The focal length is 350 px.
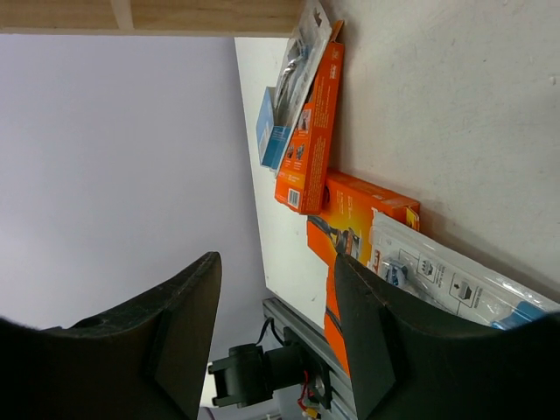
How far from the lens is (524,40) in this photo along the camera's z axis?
17.0 centimetres

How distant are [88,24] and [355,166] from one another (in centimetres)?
30.6

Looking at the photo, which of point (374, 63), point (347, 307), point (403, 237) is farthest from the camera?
point (374, 63)

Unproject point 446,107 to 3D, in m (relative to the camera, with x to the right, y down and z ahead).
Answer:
(0.110, -0.066, 0.223)

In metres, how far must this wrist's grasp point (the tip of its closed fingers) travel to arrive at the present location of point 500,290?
0.128

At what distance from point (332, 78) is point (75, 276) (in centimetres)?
70.8

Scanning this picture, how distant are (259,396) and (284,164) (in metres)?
0.357

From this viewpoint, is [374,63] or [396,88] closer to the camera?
[396,88]

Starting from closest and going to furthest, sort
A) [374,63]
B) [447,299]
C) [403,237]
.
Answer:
[447,299]
[403,237]
[374,63]

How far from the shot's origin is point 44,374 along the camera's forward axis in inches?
1.74

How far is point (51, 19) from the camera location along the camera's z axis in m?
0.336

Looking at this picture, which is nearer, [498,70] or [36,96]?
[498,70]

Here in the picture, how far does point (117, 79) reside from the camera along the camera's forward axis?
2.601ft

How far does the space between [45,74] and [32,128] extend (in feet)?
0.404

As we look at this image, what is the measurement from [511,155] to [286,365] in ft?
1.584

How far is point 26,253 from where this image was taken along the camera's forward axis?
0.731 meters

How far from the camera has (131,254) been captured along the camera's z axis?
0.788 meters

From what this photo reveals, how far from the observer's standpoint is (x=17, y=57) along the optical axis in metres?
0.740

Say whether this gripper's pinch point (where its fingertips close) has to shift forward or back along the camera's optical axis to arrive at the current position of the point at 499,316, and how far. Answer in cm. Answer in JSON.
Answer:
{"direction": "forward", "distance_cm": 3.3}

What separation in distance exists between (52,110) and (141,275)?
1.362 ft

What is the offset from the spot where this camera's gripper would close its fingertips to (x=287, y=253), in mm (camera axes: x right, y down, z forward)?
(19, 61, 470)

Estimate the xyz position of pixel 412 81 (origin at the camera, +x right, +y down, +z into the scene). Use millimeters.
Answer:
(99, -94, 252)

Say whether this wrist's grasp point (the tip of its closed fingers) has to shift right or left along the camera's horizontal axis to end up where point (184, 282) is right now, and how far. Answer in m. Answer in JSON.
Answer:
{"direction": "left", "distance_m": 0.025}

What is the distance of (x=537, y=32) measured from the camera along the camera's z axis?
0.163m

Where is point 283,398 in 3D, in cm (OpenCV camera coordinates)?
(1.2, 45.1, 81.4)

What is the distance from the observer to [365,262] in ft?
1.010
